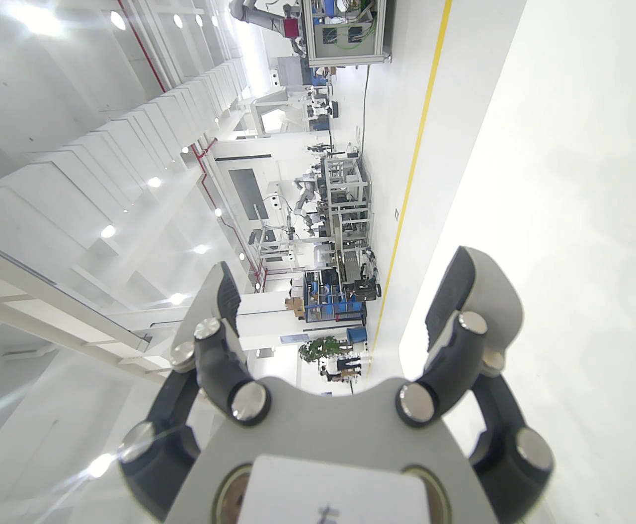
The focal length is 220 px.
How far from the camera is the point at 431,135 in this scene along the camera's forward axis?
73.66 inches

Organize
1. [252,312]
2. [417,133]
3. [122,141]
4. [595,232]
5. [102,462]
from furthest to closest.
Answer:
[252,312] > [102,462] > [122,141] > [417,133] > [595,232]

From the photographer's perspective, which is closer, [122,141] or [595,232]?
[595,232]

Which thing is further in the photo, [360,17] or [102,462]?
[102,462]

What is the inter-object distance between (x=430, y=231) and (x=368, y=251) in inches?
103.52

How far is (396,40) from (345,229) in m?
3.040

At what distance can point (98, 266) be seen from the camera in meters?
3.336

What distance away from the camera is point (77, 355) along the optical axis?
377.8 cm

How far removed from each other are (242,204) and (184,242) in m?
2.038

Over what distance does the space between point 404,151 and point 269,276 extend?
5678mm

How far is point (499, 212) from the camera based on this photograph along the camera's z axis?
32.5 cm

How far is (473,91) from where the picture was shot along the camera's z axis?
52.66 inches

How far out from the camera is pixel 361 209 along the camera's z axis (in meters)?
4.194

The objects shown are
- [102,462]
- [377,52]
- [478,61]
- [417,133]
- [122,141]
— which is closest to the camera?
[478,61]

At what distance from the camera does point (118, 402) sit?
418.3 cm

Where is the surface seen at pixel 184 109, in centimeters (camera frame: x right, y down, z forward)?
(-263.0, -233.0, 379.9)

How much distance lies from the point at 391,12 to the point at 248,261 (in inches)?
250.58

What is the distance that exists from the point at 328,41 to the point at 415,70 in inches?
42.97

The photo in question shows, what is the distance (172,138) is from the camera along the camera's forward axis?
3.588 m

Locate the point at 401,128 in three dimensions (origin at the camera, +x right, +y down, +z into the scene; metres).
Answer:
(0.708, -1.284, 2.433)

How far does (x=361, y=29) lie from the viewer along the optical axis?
7.687 ft

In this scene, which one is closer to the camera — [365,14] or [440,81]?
[440,81]

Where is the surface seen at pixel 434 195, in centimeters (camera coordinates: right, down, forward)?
(84.2, -43.1, 191.5)
